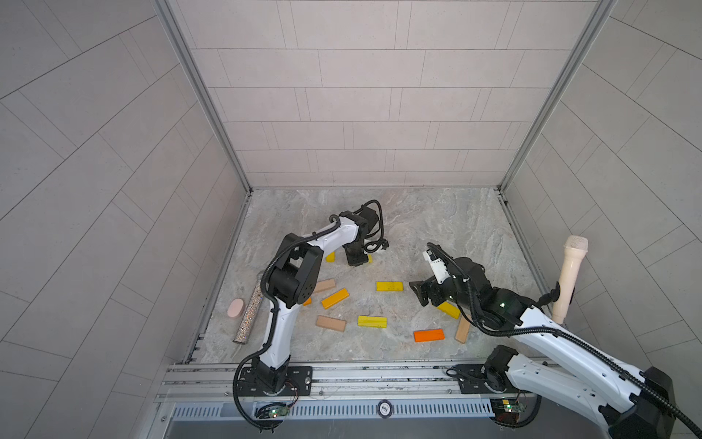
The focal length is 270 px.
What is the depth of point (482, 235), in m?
1.069
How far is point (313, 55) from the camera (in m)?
0.837
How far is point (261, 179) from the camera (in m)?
1.211
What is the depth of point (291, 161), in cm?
115.0
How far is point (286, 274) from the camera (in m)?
0.558
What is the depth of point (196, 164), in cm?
90.1
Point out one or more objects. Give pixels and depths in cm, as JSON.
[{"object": "tan block", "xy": [324, 322], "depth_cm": 85.2}, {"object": "pink round pad", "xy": [235, 308], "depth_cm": 85.9}, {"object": "yellow block", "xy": [370, 322], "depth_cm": 84.5}, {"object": "beige microphone on stand", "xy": [575, 247], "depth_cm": 66.1}, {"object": "aluminium rail frame", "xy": [331, 381], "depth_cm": 75.1}, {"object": "orange block", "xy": [423, 335], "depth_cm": 82.7}]
